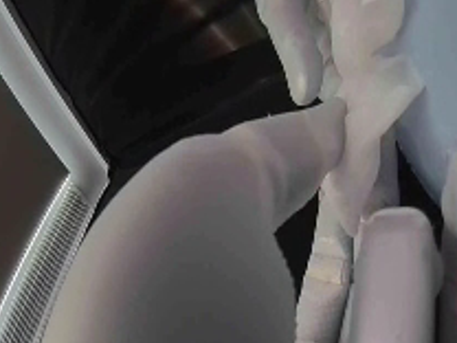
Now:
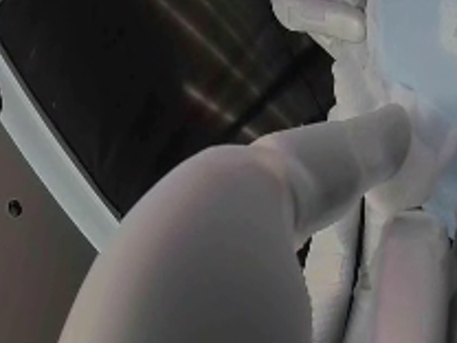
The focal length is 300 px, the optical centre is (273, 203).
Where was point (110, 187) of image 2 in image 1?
[64, 74]
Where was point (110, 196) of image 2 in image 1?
[64, 83]
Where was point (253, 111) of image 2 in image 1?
[224, 9]
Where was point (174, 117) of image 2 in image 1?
[137, 0]
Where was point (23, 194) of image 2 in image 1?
out of view
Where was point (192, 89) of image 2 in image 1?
out of view
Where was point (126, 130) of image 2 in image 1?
[83, 8]
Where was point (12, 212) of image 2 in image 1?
out of view
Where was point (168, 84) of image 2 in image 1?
out of view
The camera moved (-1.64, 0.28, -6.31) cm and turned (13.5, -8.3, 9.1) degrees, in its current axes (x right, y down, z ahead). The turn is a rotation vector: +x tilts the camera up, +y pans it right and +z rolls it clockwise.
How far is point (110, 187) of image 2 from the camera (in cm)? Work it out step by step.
Match in image 1: (64, 74)
Lens distortion: too large to triangulate
Depth ~ 146.5 cm
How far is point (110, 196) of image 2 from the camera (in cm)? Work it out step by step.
Match in image 1: (64, 83)
Lens distortion: too large to triangulate
Depth ~ 149.5 cm
